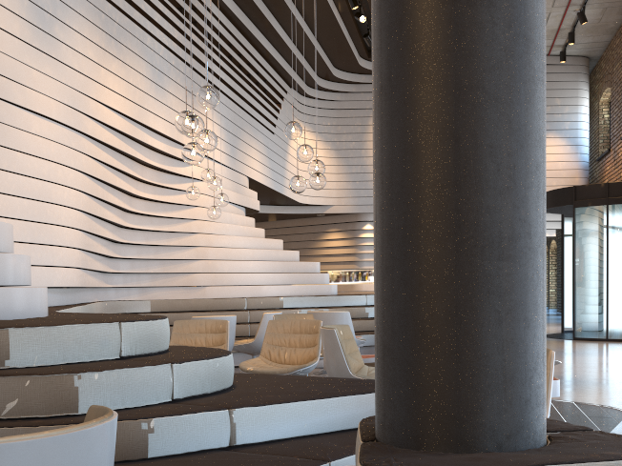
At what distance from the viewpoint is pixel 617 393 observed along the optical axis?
315 inches

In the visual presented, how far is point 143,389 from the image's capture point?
137 inches

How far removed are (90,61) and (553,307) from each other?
82.9 feet

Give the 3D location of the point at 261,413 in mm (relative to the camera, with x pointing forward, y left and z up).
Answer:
(3563, 210, -775)

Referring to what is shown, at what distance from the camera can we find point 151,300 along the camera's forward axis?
36.2 feet

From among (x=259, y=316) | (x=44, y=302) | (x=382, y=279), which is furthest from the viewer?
(x=259, y=316)

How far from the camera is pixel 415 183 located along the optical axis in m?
1.78

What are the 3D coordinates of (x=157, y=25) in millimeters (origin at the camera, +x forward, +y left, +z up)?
(10103, 1806, 2429)

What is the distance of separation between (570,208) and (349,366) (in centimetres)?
1305

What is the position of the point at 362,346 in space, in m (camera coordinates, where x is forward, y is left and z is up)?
(11.11, -0.68, -1.50)

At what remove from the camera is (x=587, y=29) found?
1785cm

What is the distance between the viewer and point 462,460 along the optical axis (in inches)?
64.0

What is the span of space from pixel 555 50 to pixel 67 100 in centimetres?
1425

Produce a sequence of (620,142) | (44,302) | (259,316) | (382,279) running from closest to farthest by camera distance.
(382,279)
(44,302)
(259,316)
(620,142)

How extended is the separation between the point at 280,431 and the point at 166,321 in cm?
92

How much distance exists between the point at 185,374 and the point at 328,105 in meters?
16.1

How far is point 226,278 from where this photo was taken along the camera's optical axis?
38.5 ft

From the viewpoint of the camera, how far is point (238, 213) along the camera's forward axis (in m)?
13.3

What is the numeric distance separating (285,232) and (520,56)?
19.4 meters

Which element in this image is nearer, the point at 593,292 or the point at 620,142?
the point at 593,292

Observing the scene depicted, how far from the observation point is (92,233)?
843cm

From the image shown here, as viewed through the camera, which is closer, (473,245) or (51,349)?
(473,245)

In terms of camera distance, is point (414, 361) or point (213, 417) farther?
point (213, 417)
